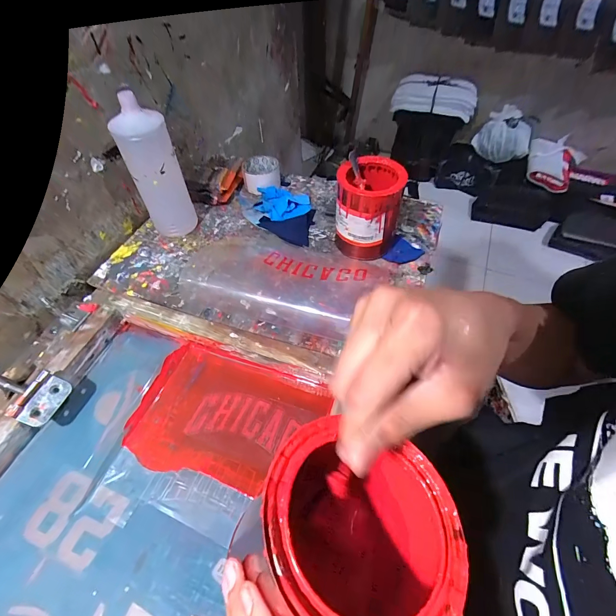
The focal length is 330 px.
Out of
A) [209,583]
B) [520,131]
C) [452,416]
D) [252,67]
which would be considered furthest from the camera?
[520,131]

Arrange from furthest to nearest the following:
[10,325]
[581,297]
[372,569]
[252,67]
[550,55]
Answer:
[550,55] → [252,67] → [10,325] → [581,297] → [372,569]

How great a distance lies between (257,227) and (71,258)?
1.079ft

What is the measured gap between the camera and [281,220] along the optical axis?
26.11 inches

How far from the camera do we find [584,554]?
0.21m

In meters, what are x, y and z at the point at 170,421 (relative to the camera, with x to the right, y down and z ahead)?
(-0.179, 0.148, 0.429)

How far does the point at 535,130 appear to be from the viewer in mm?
1540

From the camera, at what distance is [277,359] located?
44.4 cm

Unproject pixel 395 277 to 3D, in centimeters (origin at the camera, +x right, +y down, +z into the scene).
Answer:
(15.1, -5.3, 57.1)

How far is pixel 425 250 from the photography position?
612 millimetres

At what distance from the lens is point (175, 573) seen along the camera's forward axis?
340 millimetres

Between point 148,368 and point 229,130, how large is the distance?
0.66 meters

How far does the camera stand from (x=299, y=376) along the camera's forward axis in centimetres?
45.3

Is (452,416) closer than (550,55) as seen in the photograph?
Yes

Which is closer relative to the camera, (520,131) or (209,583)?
(209,583)

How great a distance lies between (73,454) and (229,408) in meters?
0.20

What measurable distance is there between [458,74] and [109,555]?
79.35 inches

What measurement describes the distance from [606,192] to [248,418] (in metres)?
1.93

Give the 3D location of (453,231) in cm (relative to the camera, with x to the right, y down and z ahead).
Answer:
(66.6, -35.3, 151.6)

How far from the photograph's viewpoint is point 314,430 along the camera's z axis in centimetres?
19.6

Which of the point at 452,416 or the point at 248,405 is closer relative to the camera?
the point at 452,416

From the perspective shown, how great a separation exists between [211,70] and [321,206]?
0.41 m

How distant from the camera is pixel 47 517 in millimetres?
370
